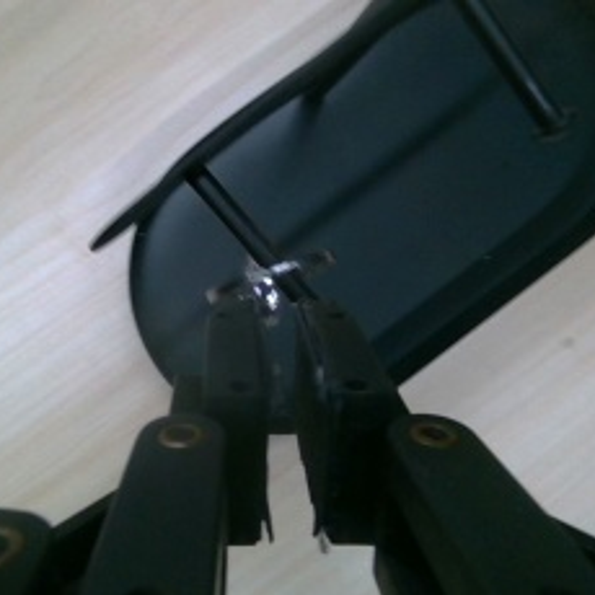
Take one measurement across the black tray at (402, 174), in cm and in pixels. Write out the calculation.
Actual size ≈ 16.4 cm
Edges: (306, 65), (491, 312)
Size in the image = √((491 − 306)² + (312 − 65)²) = 309 px
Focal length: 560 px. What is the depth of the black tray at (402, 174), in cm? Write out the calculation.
Distance from the camera = focal length × actual size / size in the image = 560 × 16.4 / 309 = 29.7 cm
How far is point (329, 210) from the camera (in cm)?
29.7
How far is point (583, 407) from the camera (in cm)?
31.3
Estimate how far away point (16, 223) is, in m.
0.289
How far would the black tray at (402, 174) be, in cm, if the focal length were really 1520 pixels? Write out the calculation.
Distance from the camera = focal length × actual size / size in the image = 1520 × 16.4 / 309 = 80.7 cm
